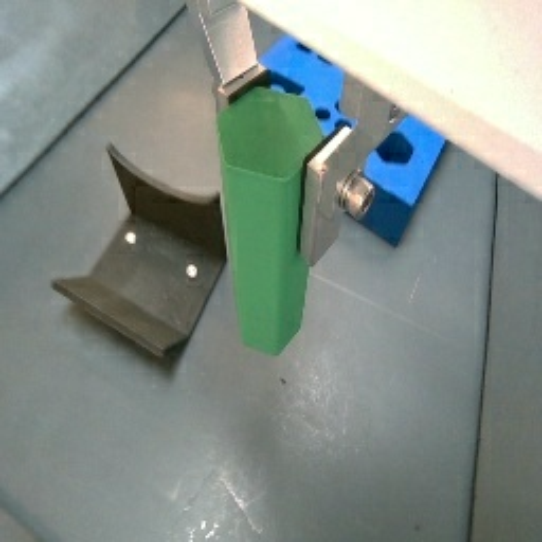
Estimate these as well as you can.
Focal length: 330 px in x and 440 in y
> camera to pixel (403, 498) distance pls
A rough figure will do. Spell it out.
twenty-five centimetres
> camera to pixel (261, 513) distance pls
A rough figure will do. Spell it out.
twenty-five centimetres
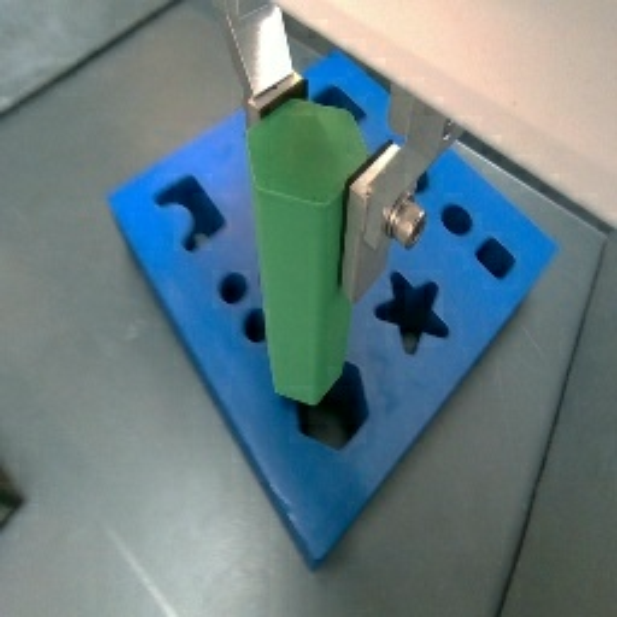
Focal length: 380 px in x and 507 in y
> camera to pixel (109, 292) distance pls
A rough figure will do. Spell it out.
twenty-nine centimetres
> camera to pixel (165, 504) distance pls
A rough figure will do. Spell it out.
twenty-three centimetres
